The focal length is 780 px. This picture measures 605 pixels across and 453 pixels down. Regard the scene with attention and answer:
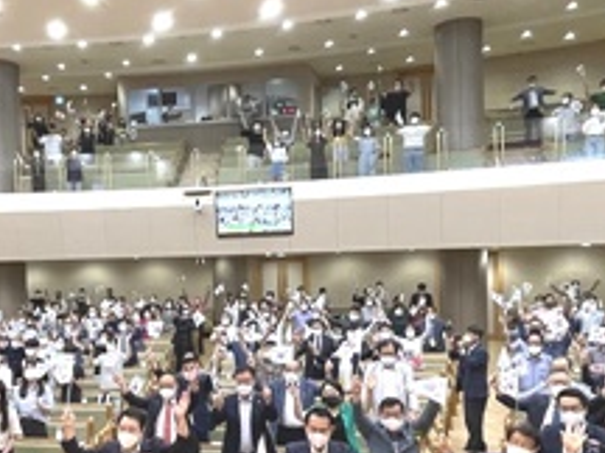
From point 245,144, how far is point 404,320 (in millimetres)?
7513

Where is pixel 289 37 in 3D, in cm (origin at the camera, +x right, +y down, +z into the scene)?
(-46, -510, 2176)

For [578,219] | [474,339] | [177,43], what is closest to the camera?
[474,339]

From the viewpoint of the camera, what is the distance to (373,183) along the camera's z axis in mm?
19394

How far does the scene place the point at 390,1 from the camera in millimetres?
18810

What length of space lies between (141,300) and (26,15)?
9748 mm

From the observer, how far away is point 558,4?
805 inches

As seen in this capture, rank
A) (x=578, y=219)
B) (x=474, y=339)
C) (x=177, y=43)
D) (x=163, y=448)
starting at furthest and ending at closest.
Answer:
(x=177, y=43) → (x=578, y=219) → (x=474, y=339) → (x=163, y=448)

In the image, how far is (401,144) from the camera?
1945 centimetres

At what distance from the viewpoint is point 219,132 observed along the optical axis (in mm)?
25684

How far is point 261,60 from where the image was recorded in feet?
80.0

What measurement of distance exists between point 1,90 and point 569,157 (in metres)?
14.8

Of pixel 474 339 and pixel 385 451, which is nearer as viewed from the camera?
pixel 385 451

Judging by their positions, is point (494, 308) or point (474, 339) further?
point (494, 308)

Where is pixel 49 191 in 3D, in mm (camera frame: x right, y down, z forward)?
(-6726, -934, 20010)

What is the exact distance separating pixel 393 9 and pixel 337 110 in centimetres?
751

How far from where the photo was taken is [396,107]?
23.0m

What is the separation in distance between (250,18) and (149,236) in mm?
5950

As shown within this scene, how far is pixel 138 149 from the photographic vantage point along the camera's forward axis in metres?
22.0

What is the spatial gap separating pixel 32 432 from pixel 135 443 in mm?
4068

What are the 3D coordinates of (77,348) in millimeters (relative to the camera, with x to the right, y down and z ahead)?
(-3990, 2154, 13325)

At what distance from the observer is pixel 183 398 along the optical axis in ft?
24.4
